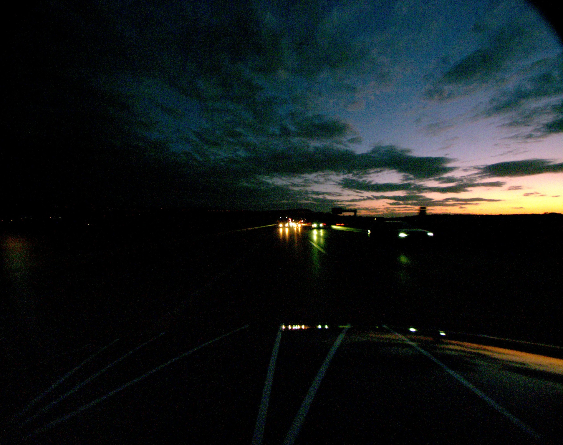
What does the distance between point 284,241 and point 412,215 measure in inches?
1599

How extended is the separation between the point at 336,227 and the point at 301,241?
2405cm

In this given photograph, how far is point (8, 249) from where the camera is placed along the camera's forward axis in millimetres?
19354

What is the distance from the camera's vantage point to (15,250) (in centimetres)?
1931

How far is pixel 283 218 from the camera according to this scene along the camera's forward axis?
65457 mm

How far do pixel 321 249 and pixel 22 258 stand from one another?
24018 mm

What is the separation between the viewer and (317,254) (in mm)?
9993

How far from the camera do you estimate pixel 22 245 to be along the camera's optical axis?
67.7ft

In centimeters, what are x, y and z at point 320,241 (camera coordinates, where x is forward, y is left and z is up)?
(1607, -310, -137)

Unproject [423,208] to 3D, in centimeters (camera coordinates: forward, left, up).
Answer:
(4390, -3125, 365)

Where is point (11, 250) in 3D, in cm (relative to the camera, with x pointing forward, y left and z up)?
(1934, 2648, -255)

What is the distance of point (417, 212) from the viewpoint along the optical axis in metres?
44.3

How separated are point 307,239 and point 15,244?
30762 mm

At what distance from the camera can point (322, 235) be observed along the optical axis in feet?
76.0

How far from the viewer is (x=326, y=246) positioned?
1298 centimetres

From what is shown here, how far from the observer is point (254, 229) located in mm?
40305

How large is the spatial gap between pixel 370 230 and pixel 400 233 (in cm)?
206
